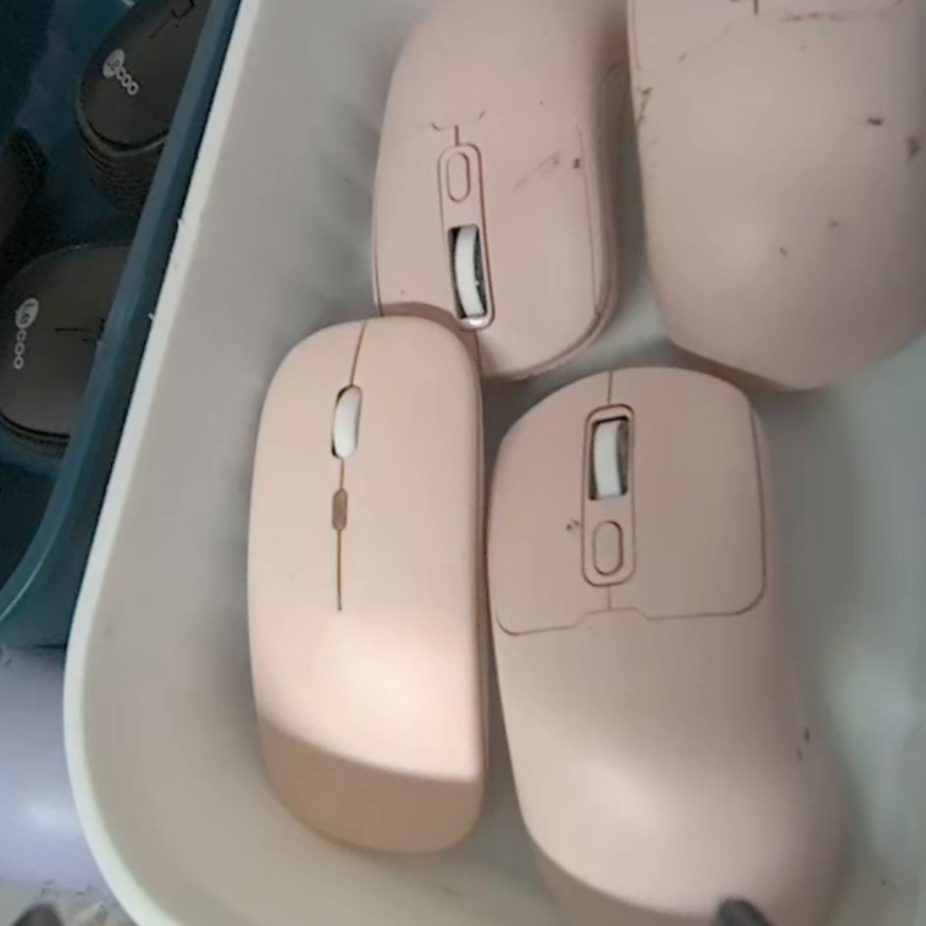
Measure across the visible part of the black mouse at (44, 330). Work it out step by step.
Physical span: about 5.4 cm
Edges: (12, 437), (70, 248)
Span in the image = sqrt((70 - 12)^2 + (437 - 248)^2) = 198 px
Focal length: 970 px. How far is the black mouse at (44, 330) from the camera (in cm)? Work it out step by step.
Distance = focal length * physical span / span in the image = 970 * 5.4 / 198 = 26.5 cm
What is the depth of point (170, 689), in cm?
21.3
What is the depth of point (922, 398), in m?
0.189
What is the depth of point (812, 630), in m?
0.190
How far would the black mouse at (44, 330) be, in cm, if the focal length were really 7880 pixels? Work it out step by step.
Distance = focal length * physical span / span in the image = 7880 * 5.4 / 198 = 214.9 cm
